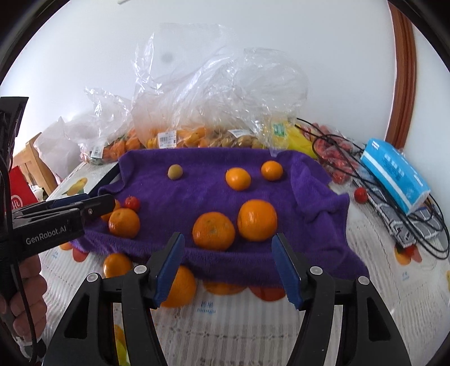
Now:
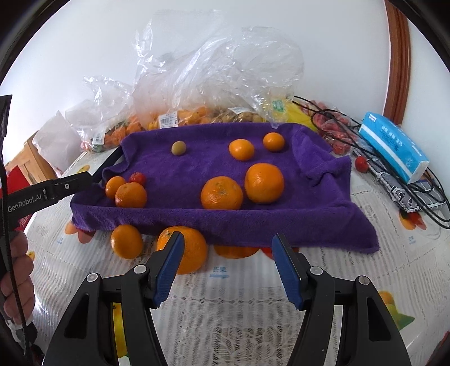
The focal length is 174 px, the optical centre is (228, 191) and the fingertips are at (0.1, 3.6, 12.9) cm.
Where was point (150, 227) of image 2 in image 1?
[141, 259]
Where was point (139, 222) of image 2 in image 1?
[131, 253]
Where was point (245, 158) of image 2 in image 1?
[241, 189]
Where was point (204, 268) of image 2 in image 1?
[192, 302]
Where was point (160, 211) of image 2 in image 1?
[151, 245]
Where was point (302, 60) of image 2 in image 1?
[306, 86]
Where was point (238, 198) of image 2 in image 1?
[229, 237]
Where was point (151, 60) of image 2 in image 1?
[148, 81]
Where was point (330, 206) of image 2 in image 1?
[324, 249]
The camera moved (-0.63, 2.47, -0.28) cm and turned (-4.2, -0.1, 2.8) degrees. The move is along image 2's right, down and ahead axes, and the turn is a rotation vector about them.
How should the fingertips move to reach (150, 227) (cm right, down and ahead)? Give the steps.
Same point in image 1: (141, 259)
Lens distortion: too large to triangulate
Depth by eye: about 15.1 cm
Right of the camera: about -7.5 cm
Down from the camera: about 3.5 cm
Offset = (right, down, depth) - fingertips = (-7.5, 3.5, 15.1) - (0.1, 3.6, 12.9) = (-7.6, -0.1, 2.2) cm
Between the fingers? no
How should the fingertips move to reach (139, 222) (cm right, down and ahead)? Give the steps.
Same point in image 1: (131, 253)
Lens distortion: too large to triangulate
Depth by eye: about 15.0 cm
Right of the camera: about -8.6 cm
Down from the camera: about 3.0 cm
Offset = (right, down, depth) - fingertips = (-8.6, 3.0, 15.0) - (0.1, 3.6, 12.9) = (-8.7, -0.6, 2.1) cm
Between the fingers? no
